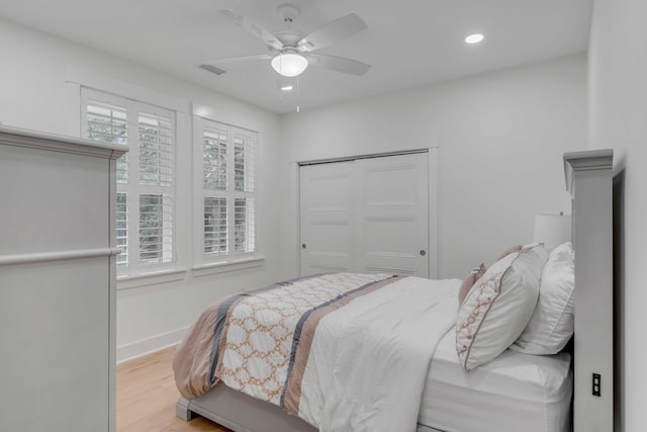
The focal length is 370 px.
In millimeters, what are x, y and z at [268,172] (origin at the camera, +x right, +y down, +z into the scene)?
(-715, -564, 4801)

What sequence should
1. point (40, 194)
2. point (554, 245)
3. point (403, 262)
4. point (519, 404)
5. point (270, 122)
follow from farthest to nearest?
1. point (270, 122)
2. point (403, 262)
3. point (554, 245)
4. point (519, 404)
5. point (40, 194)

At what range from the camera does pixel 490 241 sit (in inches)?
140

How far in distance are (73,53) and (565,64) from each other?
4.13m

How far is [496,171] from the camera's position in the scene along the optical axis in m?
3.54

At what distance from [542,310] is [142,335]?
3.27 m

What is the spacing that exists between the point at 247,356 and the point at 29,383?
1.26 m

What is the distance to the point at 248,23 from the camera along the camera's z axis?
2.11 meters

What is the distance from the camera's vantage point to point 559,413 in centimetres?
133

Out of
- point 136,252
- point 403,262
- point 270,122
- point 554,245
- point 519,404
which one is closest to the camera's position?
point 519,404

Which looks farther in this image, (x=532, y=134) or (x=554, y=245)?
(x=532, y=134)

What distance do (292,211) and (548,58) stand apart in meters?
3.19

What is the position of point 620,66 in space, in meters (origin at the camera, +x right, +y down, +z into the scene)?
(1.01, -0.51, 1.26)

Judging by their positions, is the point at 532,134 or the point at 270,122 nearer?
the point at 532,134

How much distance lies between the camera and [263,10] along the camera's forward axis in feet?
8.27

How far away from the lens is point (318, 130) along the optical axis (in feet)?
15.4

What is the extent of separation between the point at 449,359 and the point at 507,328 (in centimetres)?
27

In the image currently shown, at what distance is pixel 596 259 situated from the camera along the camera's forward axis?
3.88 ft

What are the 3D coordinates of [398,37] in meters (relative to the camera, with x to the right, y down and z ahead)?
(0.59, -1.39, 2.88)

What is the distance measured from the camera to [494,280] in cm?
151

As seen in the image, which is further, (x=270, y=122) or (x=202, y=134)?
(x=270, y=122)

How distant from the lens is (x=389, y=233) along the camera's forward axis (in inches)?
164

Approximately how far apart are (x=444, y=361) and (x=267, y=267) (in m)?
3.46
